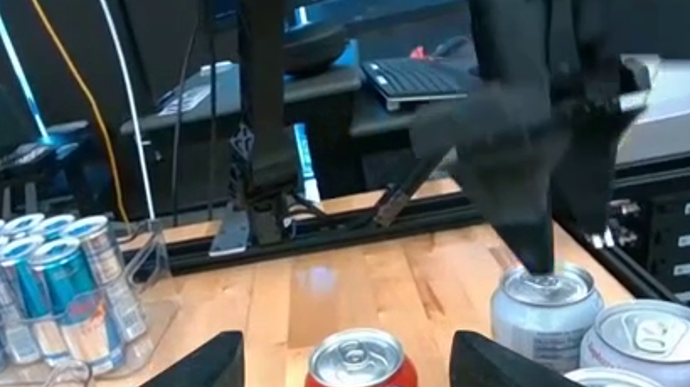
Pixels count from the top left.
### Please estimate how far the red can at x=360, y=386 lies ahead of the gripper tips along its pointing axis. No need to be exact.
6 in more.

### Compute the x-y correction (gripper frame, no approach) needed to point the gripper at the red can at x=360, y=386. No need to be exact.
You'd move 1 in right and 4 in down.

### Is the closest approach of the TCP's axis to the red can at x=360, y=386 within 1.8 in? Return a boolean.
false

